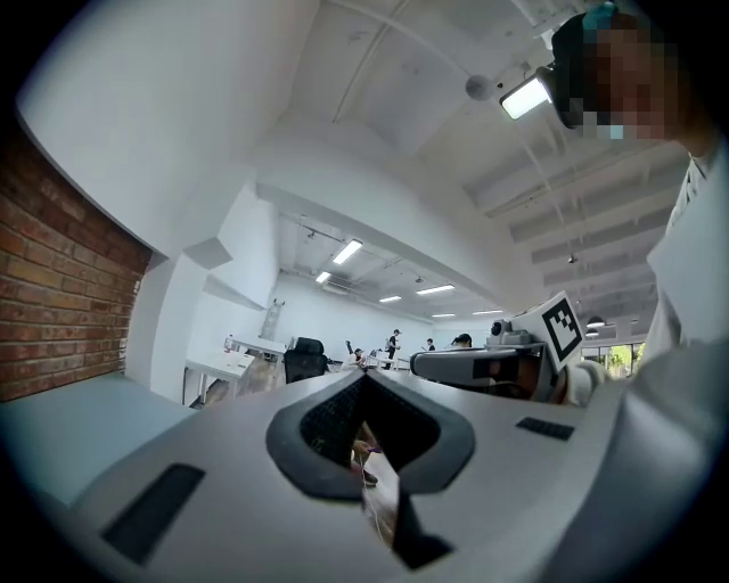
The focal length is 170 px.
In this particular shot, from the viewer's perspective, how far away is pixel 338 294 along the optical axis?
197.88 inches

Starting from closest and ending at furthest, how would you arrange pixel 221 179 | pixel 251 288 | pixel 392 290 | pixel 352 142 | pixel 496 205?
pixel 221 179
pixel 352 142
pixel 496 205
pixel 251 288
pixel 392 290

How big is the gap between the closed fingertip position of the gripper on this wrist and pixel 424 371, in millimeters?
84

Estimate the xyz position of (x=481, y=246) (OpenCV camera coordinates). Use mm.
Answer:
(1610, -574, 2055)

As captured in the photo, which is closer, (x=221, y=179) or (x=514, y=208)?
(x=221, y=179)

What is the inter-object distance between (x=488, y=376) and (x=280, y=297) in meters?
4.855

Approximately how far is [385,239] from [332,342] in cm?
399.4

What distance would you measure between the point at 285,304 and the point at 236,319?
1.793 metres

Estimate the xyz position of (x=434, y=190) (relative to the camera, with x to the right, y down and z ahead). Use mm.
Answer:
(820, -1134, 1753)

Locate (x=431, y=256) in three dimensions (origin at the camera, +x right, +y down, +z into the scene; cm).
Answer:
(64.5, -30.3, 156.7)

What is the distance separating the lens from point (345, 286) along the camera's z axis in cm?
496.3

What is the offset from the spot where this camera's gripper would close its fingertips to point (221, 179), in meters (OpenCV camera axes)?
(-0.859, -0.708, 0.638)

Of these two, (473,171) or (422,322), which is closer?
(473,171)

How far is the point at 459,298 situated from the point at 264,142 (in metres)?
5.065

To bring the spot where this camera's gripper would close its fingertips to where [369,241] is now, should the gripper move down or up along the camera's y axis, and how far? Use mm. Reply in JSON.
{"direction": "up", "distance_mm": 477}

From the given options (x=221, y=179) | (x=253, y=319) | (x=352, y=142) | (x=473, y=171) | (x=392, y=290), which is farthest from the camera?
(x=392, y=290)

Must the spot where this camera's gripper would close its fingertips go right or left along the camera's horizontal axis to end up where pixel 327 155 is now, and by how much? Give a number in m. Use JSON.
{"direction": "left", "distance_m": 0.313}

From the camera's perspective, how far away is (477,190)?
1.986 m

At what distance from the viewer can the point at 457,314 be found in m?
5.053

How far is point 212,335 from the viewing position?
1.676 meters

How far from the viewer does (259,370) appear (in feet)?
10.814

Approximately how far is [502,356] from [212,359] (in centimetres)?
188.5

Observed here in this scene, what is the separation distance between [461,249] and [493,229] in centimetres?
121.5

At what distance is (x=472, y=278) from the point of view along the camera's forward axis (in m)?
1.850

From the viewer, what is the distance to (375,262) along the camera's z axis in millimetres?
4007

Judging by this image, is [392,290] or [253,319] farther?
[392,290]

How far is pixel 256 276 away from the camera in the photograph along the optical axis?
263.8 centimetres
